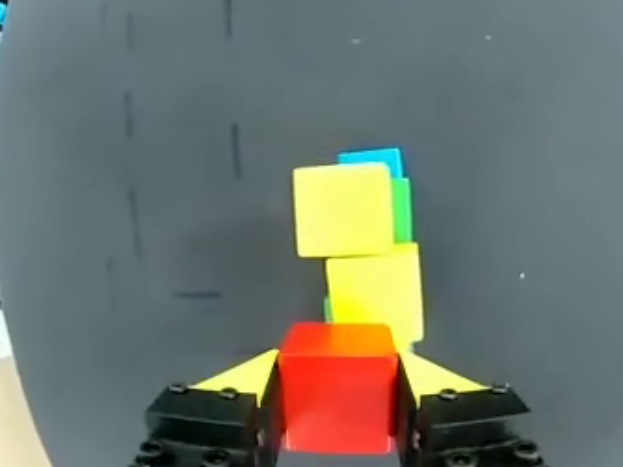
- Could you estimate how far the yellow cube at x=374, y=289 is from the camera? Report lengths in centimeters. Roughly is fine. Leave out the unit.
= 13
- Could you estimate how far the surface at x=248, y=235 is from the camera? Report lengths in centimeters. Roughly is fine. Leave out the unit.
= 23
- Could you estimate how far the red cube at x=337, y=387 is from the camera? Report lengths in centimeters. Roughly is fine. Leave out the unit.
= 10
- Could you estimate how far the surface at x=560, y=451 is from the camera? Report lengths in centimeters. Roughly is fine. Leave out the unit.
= 19
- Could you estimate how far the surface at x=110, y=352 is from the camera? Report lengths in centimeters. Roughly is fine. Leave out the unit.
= 27
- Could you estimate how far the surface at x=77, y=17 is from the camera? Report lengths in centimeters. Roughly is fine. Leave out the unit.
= 26
